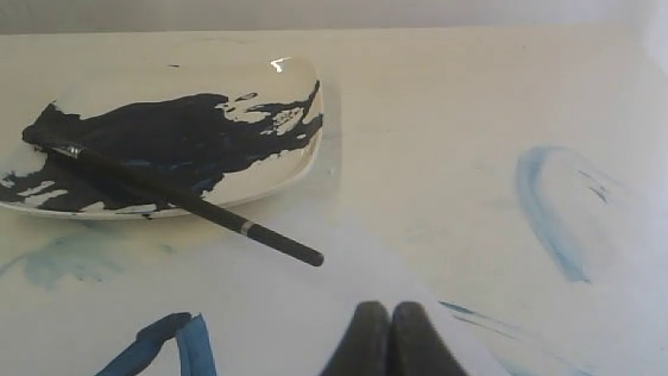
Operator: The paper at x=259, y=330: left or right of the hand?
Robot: left
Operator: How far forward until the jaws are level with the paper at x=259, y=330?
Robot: 6.7in
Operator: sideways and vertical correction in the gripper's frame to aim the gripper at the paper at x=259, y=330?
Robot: 2.5in to the left, 4.2in down
